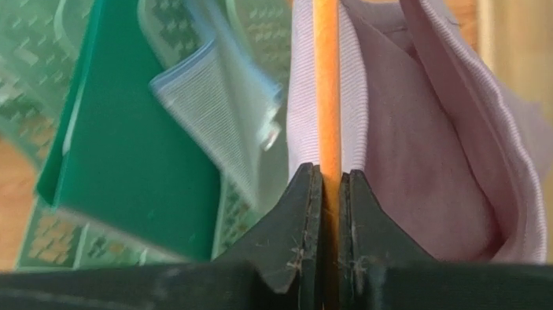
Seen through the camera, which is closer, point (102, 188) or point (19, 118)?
point (102, 188)

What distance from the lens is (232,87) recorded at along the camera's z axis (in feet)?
1.454

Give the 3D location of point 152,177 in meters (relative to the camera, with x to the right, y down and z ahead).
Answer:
(-0.095, 0.017, 0.412)

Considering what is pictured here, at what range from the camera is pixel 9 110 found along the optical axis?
0.589m

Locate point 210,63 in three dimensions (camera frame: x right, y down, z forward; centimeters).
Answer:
(-5.3, -7.6, 42.4)

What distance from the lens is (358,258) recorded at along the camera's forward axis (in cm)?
7.7

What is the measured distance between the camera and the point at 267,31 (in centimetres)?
44.2

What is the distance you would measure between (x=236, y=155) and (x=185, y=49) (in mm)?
109

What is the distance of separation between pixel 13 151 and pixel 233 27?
0.541 meters

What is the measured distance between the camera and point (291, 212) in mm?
102

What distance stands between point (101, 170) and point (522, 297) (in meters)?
0.343

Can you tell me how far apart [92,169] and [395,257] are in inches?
11.56

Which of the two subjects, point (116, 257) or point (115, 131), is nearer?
point (115, 131)

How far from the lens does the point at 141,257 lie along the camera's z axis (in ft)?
2.127

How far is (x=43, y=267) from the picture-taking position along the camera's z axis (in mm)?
634

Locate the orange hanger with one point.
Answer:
(323, 8)

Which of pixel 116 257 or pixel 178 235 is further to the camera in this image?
pixel 116 257

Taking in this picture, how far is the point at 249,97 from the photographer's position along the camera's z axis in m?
0.430
